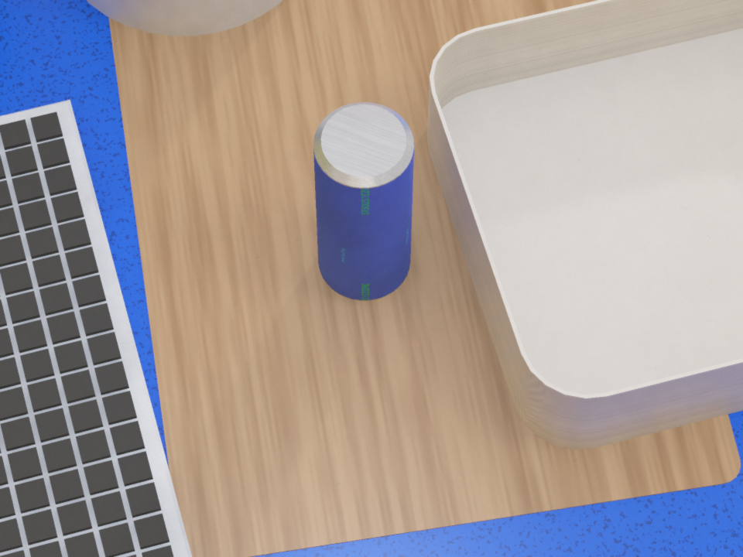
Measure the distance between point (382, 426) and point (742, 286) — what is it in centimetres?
22.4

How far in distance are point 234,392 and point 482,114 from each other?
232 mm

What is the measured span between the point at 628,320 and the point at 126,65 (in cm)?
34.3

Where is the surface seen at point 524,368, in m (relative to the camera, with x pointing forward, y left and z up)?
(1.217, -0.082, -0.048)

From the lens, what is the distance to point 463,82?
4.436 feet

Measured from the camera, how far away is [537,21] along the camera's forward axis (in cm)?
131.8

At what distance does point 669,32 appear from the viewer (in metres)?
1.369

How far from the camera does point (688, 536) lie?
4.044 ft

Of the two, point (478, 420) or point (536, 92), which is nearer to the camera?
point (478, 420)

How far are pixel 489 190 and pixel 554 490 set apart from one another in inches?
7.55

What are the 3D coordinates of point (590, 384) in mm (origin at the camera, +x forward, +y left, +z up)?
(1272, -122, -59)

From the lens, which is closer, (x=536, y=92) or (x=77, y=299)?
(x=77, y=299)

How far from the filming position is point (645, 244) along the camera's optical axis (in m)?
1.315

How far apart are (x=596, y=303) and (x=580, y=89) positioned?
0.478 ft

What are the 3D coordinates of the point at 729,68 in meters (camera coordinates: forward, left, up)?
(1.373, -0.216, 0.127)

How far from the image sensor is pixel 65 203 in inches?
51.68

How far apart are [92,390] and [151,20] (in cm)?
25.0

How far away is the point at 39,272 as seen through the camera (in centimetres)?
129.1

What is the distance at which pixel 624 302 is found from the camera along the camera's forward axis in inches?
51.05

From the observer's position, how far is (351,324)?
50.92 inches

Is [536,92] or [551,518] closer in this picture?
[551,518]
